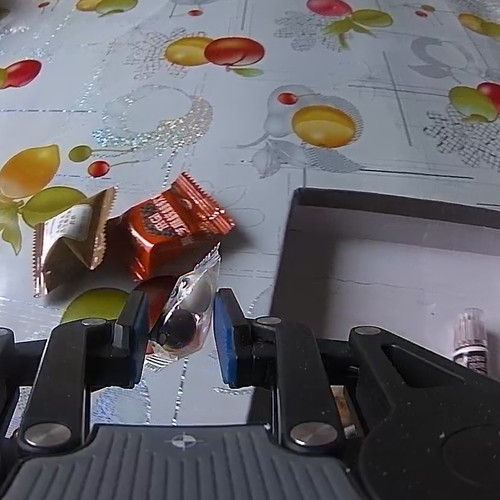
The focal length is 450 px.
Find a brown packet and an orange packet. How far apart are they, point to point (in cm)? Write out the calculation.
Brown packet: at (71, 245), depth ~ 26.4 cm
Orange packet: at (174, 227), depth ~ 28.3 cm
Gap across the image ~ 6.2 cm
Depth gap = 28.3 - 26.4 = 1.9 cm
Straight-line distance = sqrt(gap across the image**2 + depth gap**2) = sqrt(6.2**2 + 1.9**2) = 6.5 cm
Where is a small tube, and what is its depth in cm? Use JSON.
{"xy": [470, 335], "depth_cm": 20.7}
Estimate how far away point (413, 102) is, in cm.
37.3
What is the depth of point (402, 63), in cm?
41.6
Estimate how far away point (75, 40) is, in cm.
49.7
